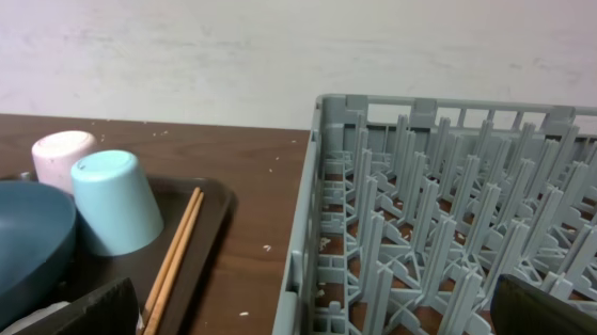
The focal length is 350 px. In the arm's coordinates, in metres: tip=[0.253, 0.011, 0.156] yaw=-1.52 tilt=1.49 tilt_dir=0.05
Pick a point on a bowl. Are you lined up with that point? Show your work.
Bowl: pixel (26, 209)
Going straight down, the gripper lands: below the image
Offset right in the image ≈ -0.290 m
Offset up in the image ≈ 0.216 m
Image right, in the arm's axes = (cos(yaw), sin(yaw)) = (cos(-1.52), sin(-1.52)) = (0.051, -0.999)
Image up, in the arm's axes = (-sin(yaw), cos(yaw)) = (0.999, 0.051)
Move = offset right · image right + offset up · image up = -0.290 · (0.051, -0.999) + 0.216 · (0.999, 0.051) = (0.201, 0.301) m
Target = tip + move = (0.253, 0.011) + (0.201, 0.301) = (0.454, 0.312) m
Distance to move = √(0.201² + 0.301²) = 0.362 m
Lined up (within 0.02 m)? 0.362 ≥ 0.02, so no
